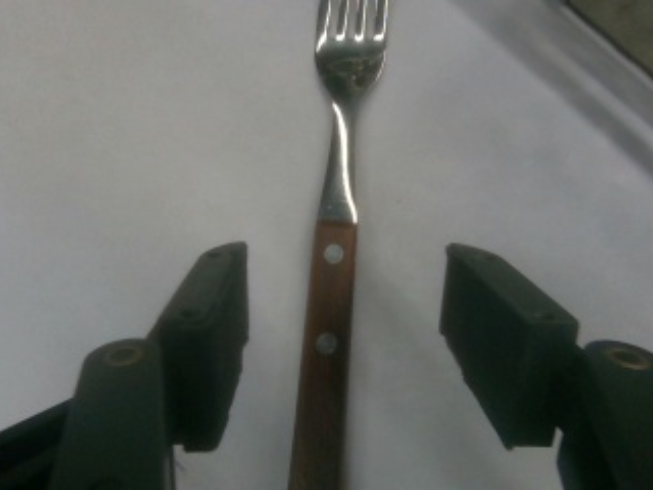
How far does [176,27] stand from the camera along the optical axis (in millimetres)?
158

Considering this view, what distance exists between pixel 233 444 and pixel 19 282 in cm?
9.2

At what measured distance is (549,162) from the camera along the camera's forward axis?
148mm

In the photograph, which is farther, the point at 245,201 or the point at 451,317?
the point at 245,201

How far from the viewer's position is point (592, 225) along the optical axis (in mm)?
145

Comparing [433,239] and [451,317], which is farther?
[433,239]

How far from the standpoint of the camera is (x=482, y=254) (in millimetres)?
97

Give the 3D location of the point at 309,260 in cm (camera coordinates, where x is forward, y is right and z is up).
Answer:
(14.6, -0.6, -0.5)

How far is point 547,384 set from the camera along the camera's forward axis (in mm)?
71

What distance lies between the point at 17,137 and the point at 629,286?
0.21 meters

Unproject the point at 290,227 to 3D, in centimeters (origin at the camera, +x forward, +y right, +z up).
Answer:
(14.8, -1.2, 0.6)

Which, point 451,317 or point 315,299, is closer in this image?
point 451,317

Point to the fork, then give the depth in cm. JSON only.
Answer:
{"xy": [337, 215], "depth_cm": 14.5}

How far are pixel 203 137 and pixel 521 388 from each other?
125mm

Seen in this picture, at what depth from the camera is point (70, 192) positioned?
0.497 feet

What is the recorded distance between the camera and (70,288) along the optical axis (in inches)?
5.80

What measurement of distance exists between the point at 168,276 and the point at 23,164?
0.07 m

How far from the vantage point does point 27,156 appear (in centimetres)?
15.4
